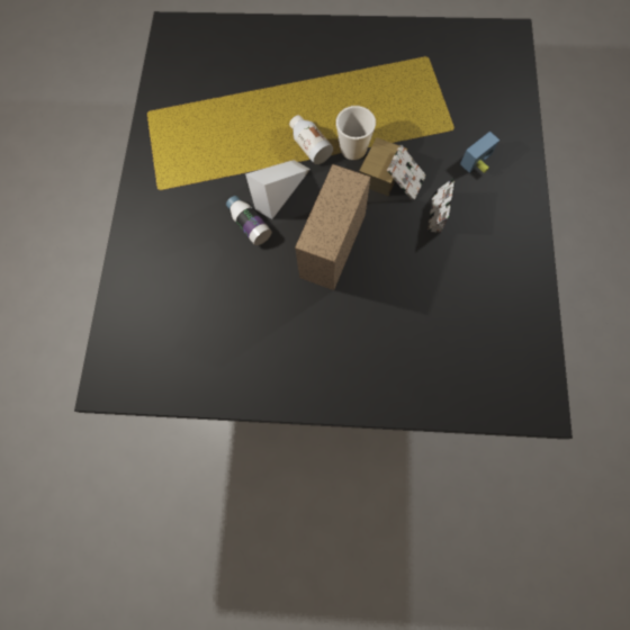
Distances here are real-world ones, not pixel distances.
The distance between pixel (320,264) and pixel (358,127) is 358 mm.
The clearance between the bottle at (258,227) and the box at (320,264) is 87 mm.
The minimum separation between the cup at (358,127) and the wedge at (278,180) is 78 mm.
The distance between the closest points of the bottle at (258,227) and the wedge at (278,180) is 9 mm.
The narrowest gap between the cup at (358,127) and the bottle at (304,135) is 17 mm.
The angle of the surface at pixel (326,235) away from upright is 90 degrees.
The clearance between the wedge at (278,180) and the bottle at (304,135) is 16 mm.
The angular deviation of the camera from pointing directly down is 18 degrees.
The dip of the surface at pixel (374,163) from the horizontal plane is 0 degrees.
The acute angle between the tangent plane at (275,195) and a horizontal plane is 90 degrees.
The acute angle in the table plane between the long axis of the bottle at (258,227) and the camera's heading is 33 degrees.
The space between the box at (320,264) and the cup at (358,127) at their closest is 102 mm.
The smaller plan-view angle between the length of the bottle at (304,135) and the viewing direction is 30 degrees.
